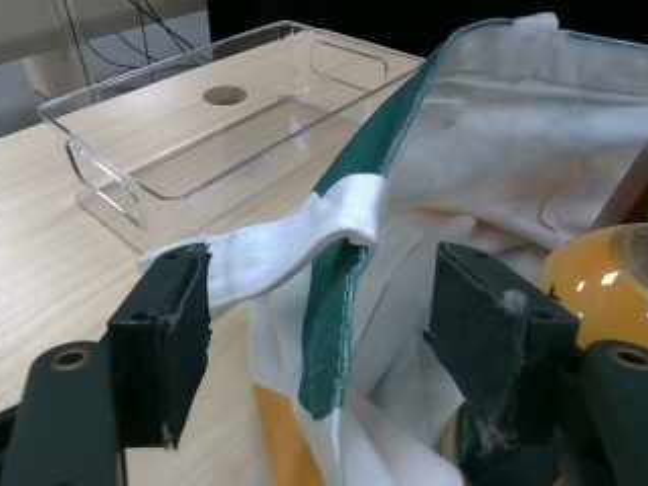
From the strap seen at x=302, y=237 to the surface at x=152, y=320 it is 5 centimetres.
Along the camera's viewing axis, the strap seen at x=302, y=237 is 11 centimetres out.
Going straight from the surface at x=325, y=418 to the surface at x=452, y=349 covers 3 centimetres.
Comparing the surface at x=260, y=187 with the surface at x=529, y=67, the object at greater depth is the surface at x=260, y=187.
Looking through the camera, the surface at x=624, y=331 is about 11 centimetres away.
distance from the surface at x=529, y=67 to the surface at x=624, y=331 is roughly 17 centimetres
